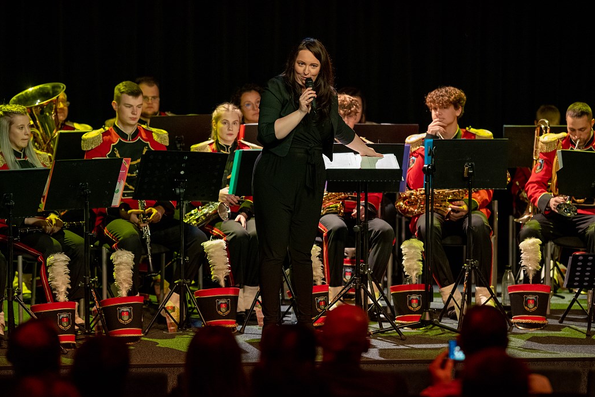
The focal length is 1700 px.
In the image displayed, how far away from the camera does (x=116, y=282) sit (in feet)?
36.0

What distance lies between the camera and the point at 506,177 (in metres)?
10.8

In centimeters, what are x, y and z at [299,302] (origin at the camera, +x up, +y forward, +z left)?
(-57, 935, -1)

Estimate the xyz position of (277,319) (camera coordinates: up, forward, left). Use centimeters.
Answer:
(-66, 939, 11)

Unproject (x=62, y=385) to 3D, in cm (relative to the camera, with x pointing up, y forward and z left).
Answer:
(-46, 417, 58)

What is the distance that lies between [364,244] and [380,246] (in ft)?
4.35

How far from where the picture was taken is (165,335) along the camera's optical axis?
1098cm

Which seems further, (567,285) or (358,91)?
(358,91)

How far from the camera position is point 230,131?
12.5 meters

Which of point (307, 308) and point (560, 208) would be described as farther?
point (560, 208)

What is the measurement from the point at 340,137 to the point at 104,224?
9.79 feet

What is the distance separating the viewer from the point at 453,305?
12441 millimetres

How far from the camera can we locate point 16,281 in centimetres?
1274

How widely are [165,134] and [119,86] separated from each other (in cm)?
64

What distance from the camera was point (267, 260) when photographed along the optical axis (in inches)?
365

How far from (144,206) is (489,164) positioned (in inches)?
104

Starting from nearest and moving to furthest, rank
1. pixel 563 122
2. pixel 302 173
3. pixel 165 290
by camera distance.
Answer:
pixel 302 173
pixel 165 290
pixel 563 122

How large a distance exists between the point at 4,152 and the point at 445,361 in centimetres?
644

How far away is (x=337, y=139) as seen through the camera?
9491 mm

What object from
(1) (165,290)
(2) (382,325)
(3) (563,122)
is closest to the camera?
(2) (382,325)

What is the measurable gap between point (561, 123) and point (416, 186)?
5.55 m

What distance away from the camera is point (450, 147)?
10.6 metres

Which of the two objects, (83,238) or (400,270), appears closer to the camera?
(83,238)
